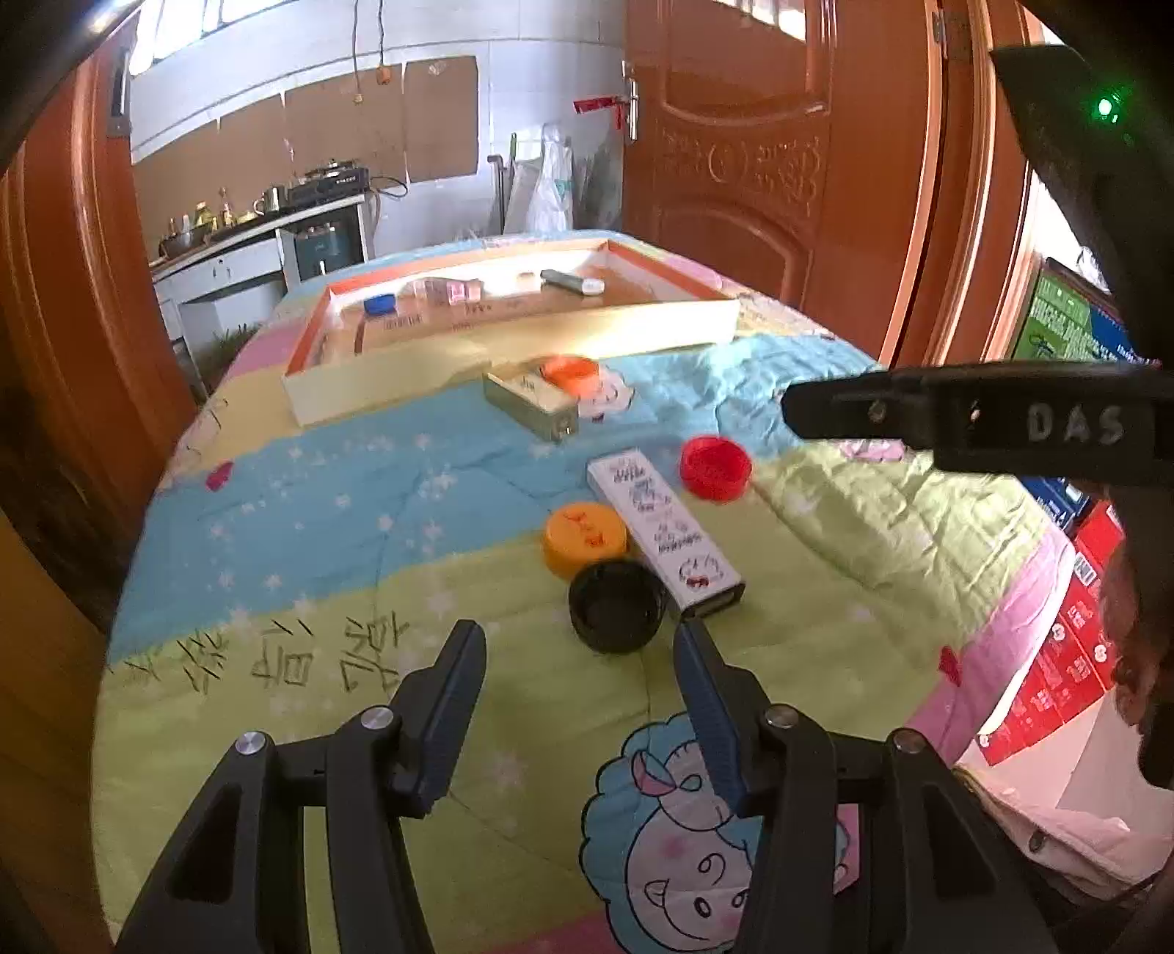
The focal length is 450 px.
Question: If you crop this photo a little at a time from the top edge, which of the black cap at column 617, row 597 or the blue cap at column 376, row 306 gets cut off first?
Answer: The blue cap

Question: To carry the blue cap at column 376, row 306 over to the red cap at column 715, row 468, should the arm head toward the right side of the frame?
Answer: Yes

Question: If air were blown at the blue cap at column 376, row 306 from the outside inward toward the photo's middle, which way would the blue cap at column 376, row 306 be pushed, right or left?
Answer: Right

